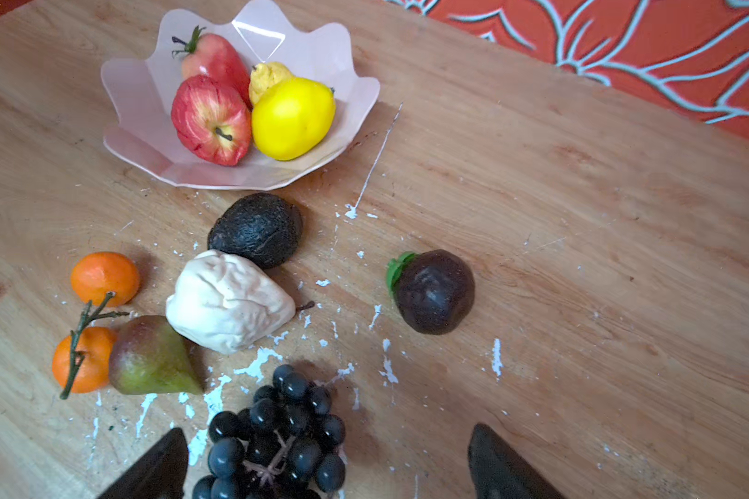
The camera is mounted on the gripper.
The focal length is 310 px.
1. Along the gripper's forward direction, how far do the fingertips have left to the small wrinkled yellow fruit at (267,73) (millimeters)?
Something like 295 millimeters.
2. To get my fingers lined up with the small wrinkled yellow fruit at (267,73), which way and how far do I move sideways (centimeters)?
6.6 centimeters left.
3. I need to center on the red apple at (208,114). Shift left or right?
Confirmed: left.
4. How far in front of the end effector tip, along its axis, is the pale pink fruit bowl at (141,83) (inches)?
About 11.6 inches, forward only.
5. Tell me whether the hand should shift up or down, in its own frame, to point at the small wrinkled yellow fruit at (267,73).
It's up.
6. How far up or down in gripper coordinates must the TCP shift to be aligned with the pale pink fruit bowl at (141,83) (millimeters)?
You'd move 101 millimeters up.
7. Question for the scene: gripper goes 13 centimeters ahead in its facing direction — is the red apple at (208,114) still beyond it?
yes
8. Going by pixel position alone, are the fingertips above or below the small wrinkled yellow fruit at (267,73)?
In the picture, the fingertips are below the small wrinkled yellow fruit at (267,73).
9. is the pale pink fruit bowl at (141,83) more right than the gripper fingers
no
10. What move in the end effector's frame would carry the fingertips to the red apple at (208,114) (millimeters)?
The gripper should go 108 millimeters left, 76 millimeters up and 231 millimeters forward.
